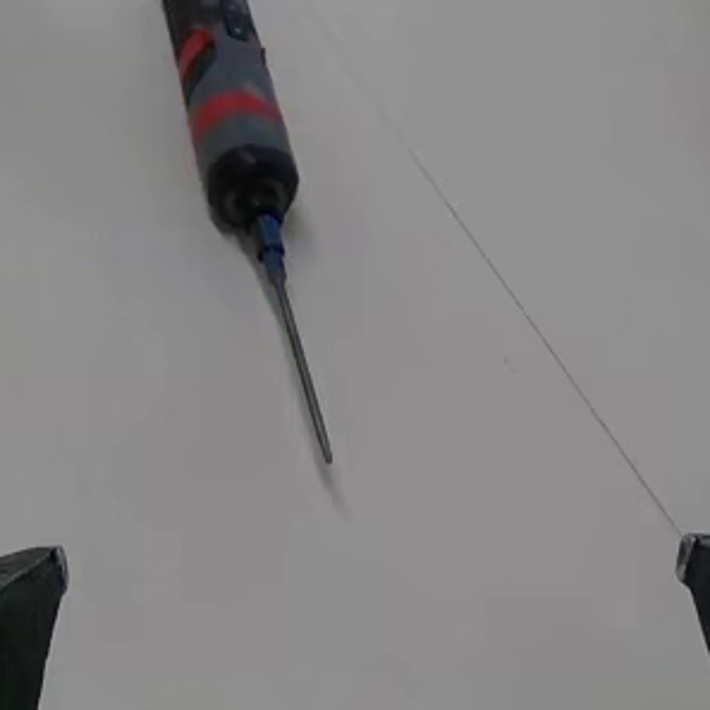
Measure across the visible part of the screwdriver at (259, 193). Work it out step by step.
Physical size ≈ 3.2 cm
Endpoints: (212, 205), (298, 184)
Apparent size = √((298 - 212)² + (205 - 184)²) = 89 px
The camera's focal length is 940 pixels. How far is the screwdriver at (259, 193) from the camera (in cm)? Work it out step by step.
Distance from the camera = focal length · physical size / apparent size = 940 · 3.2 / 89 = 33.8 cm
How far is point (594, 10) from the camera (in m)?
0.53
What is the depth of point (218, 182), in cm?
33.2
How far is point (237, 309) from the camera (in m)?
0.33
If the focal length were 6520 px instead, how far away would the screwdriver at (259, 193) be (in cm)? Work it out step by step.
Distance from the camera = focal length · physical size / apparent size = 6520 · 3.2 / 89 = 234.4 cm
